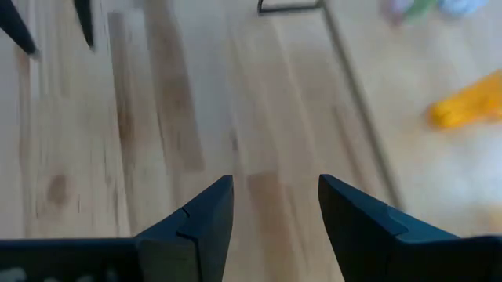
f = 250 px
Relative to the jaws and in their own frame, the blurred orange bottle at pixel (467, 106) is 5.8 inches to the right, 0.6 inches up and 3.5 inches forward.
